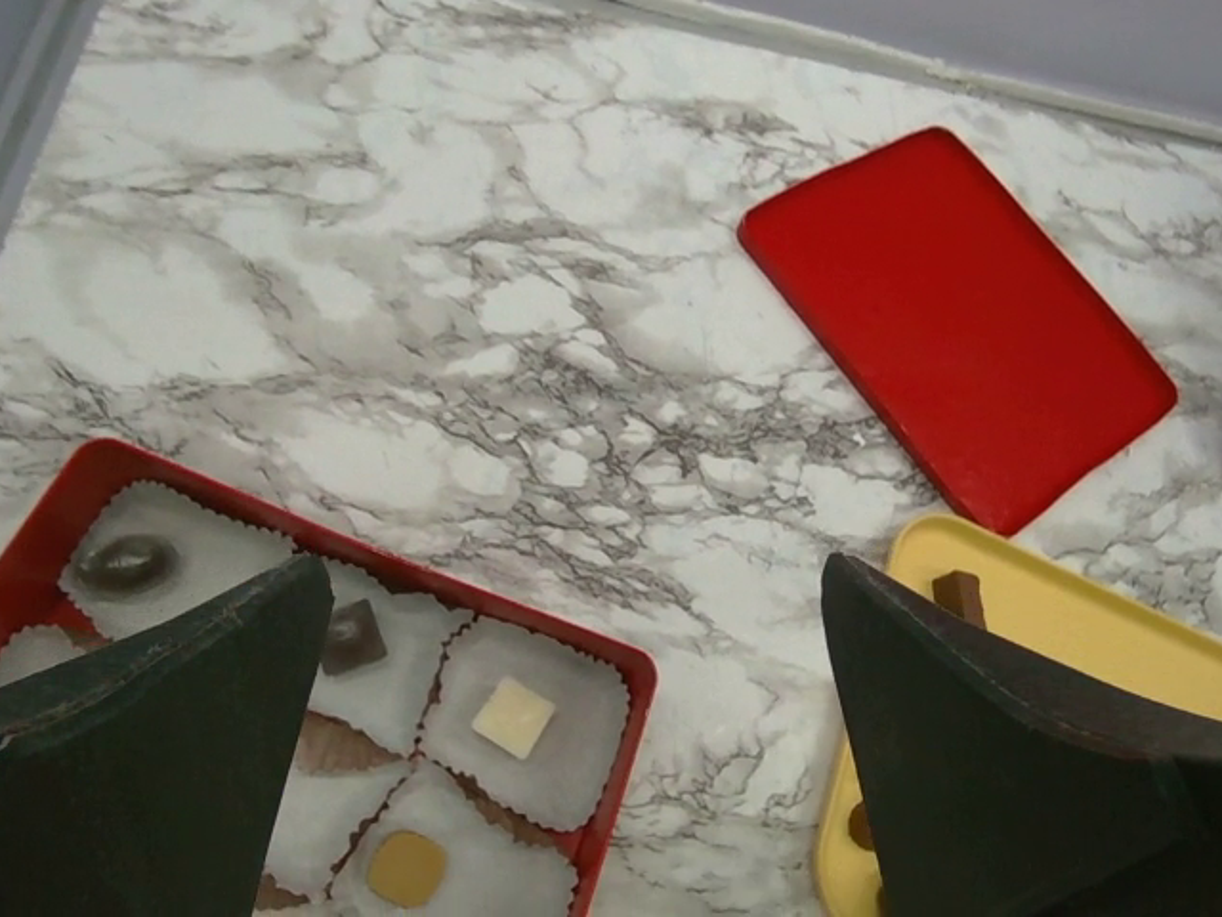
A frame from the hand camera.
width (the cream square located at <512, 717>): 0.027 m
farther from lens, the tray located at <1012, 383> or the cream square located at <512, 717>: The tray
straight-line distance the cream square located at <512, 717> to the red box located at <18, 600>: 0.201 m
